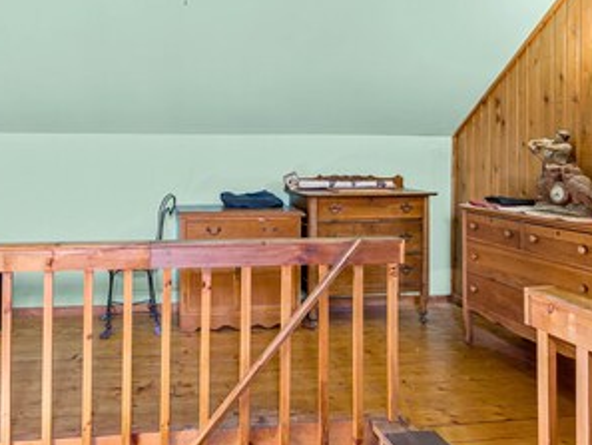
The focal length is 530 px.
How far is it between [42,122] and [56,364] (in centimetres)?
161

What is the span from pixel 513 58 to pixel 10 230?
3658mm

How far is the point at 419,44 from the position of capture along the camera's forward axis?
3.47m

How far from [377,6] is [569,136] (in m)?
1.32

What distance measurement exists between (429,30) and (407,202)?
111 centimetres

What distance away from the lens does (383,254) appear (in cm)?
225

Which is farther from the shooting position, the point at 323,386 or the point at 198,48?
the point at 198,48

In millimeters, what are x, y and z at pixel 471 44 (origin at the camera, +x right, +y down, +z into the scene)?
(1097, -1165, 3577)

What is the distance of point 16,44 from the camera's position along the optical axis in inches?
108

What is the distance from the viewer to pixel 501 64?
380cm

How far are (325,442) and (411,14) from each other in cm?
239

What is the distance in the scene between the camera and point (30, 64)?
9.48 feet

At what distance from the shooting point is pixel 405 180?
4.41 metres

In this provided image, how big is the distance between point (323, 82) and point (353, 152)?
0.81 m

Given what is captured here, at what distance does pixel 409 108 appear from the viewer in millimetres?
3994

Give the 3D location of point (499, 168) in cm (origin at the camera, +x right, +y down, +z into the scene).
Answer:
(136, -41, 401)

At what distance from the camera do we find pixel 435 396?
288 centimetres

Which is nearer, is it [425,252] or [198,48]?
[198,48]

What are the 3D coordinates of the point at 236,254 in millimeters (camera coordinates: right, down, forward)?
(-243, 113, 2050)

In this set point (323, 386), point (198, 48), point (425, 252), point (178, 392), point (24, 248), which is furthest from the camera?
point (425, 252)

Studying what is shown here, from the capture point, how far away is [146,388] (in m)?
2.61

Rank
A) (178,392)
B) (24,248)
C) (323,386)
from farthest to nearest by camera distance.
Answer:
(178,392)
(323,386)
(24,248)

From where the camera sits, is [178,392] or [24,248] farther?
[178,392]
